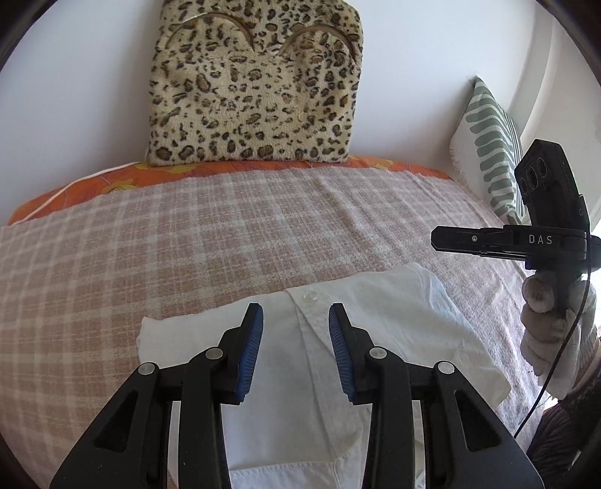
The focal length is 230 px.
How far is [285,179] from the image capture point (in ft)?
1.017

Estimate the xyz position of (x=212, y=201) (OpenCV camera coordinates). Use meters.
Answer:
(-0.094, -0.055, 0.249)

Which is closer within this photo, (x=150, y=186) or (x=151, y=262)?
(x=151, y=262)

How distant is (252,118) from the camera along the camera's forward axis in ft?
0.996

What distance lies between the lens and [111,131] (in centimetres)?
25.2

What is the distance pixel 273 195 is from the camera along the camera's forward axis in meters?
0.280

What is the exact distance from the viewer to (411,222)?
31.1cm

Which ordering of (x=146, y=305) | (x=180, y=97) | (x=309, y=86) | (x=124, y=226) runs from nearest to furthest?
1. (x=146, y=305)
2. (x=124, y=226)
3. (x=180, y=97)
4. (x=309, y=86)

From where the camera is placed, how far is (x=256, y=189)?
0.282 metres

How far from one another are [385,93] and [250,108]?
1.138 feet

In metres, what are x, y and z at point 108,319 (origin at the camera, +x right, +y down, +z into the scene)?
(-0.149, 0.055, 0.135)

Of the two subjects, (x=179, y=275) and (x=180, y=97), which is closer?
(x=179, y=275)

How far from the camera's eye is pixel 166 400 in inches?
2.43

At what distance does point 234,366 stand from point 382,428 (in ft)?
0.172

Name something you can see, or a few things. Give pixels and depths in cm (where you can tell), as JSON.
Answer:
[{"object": "small white buttoned shirt", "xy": [394, 331]}, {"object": "leopard-print cushion", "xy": [255, 87], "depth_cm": 28.1}, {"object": "green-and-white striped pillow", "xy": [488, 143]}, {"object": "pink checked bedspread", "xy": [188, 241], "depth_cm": 20.6}]

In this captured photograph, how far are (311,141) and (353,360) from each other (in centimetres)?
35.0

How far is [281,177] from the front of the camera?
31.3 cm

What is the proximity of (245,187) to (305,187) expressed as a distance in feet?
0.262
